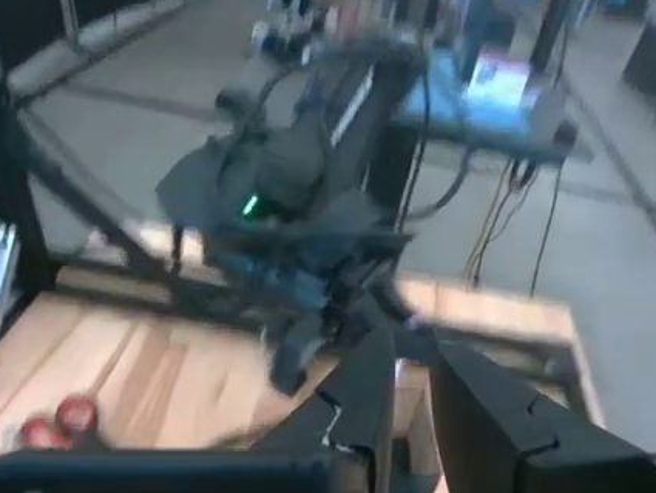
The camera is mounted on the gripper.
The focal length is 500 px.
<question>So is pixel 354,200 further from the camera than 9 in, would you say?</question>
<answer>yes</answer>
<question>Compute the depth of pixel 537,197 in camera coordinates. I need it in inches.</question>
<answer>110.9 in or so.</answer>
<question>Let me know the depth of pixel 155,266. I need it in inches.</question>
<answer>Around 24.9 in.</answer>
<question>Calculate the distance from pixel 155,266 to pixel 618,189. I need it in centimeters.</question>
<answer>Close to 317.8 cm.</answer>
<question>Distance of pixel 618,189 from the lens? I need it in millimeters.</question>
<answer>Looks like 3037 mm.</answer>
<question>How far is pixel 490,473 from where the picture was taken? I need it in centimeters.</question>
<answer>Maybe 6.7 cm.</answer>
